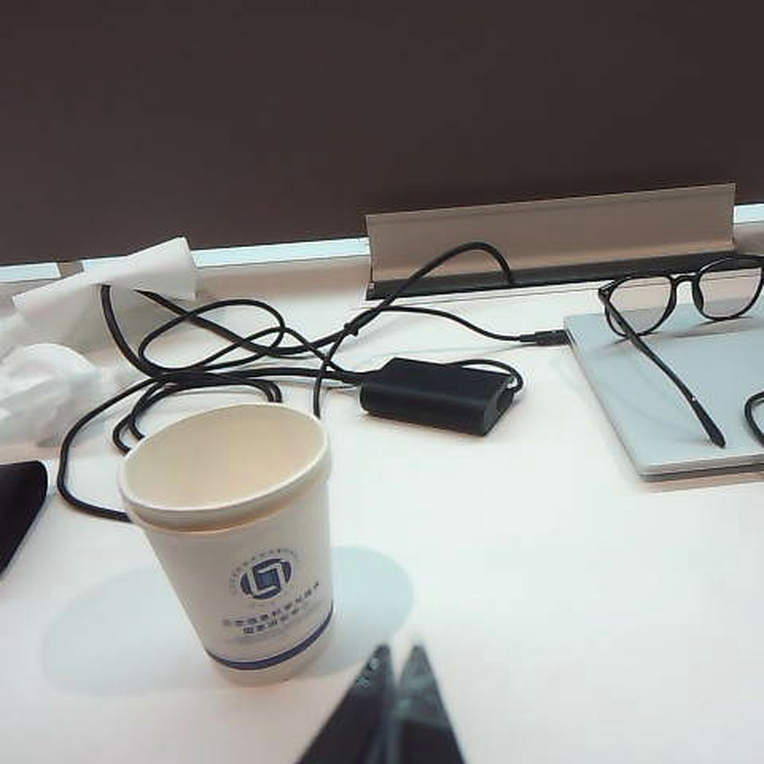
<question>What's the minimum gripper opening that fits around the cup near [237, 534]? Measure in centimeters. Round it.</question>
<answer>6</answer>
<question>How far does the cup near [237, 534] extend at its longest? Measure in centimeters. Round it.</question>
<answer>10</answer>
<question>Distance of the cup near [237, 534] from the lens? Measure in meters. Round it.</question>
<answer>0.25</answer>
